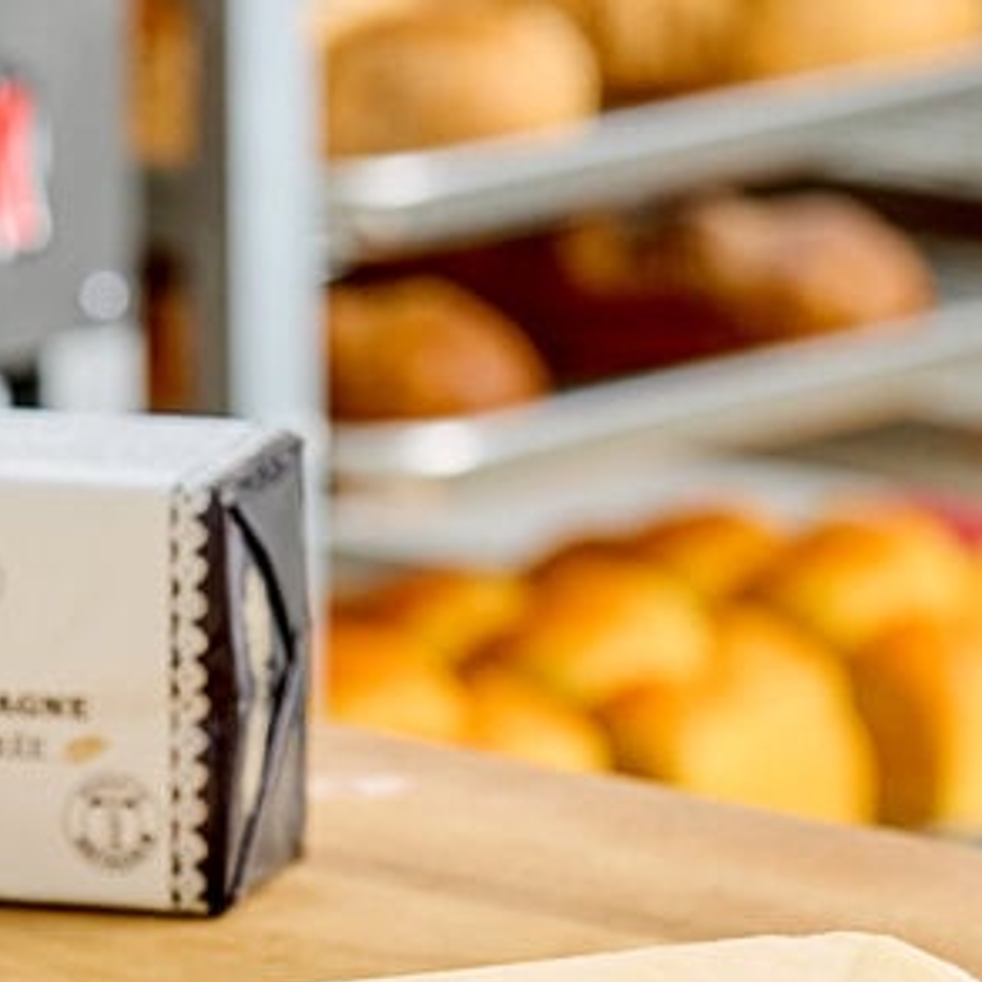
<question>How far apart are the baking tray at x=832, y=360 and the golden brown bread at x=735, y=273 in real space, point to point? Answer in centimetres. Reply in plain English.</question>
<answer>About 6 cm.</answer>
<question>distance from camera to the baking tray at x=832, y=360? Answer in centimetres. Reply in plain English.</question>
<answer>Around 271 cm.</answer>
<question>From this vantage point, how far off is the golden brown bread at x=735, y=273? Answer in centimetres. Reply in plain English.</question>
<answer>Maybe 274 cm.</answer>
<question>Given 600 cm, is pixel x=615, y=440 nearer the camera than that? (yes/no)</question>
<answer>Yes.</answer>
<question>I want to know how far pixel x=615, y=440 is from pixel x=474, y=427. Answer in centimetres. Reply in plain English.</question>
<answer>~7 cm</answer>
